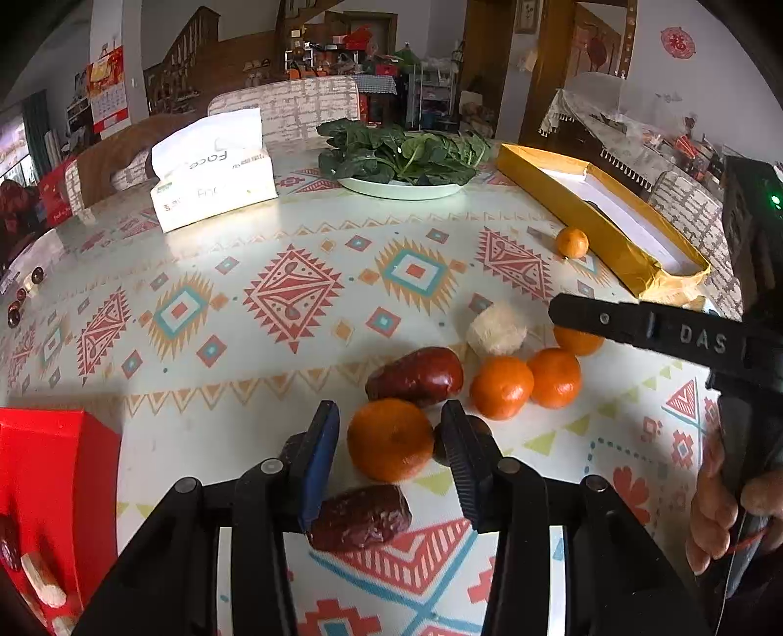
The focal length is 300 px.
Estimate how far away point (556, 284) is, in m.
0.227
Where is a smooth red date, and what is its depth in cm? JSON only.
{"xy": [416, 376], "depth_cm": 13.6}
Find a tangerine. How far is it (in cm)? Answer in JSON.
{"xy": [389, 441], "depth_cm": 11.0}
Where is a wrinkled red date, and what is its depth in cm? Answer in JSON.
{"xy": [360, 524], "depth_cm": 9.4}
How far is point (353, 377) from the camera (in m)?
0.163
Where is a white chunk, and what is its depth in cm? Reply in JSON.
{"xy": [497, 327], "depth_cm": 15.2}
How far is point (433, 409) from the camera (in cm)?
15.1
